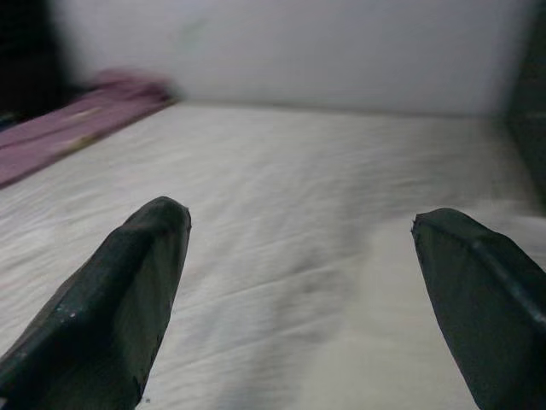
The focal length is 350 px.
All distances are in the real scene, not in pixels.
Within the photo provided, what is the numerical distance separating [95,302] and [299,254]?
0.579m

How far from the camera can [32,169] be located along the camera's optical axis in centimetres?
99.3

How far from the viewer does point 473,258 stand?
7.2 cm

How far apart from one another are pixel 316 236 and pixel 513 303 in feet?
1.983

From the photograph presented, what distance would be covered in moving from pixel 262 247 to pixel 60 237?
44.7cm

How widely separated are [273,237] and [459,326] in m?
0.599

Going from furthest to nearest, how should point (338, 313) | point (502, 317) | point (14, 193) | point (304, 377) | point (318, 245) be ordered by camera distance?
point (14, 193) > point (318, 245) > point (338, 313) > point (304, 377) > point (502, 317)

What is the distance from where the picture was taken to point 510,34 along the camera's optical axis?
0.921m

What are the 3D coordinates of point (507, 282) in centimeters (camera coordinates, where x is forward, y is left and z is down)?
(6.4, -4.3, 1.5)

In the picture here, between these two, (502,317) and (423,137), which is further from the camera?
(423,137)

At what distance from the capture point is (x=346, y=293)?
52.7 centimetres

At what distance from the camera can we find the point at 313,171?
877 millimetres

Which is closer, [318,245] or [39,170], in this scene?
[318,245]

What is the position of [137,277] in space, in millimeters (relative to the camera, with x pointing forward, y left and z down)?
(66, 26, 15)

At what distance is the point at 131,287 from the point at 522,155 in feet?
3.258

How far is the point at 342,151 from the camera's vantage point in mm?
973

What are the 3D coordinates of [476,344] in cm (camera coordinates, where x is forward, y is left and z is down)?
(7.3, -4.3, 3.0)

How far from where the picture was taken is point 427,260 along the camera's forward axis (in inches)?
3.72

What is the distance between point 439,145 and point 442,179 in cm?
15.5

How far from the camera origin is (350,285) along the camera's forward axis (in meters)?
0.546

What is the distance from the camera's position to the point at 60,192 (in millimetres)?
902

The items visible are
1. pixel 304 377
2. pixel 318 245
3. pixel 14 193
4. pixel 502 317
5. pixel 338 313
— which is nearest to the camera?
pixel 502 317
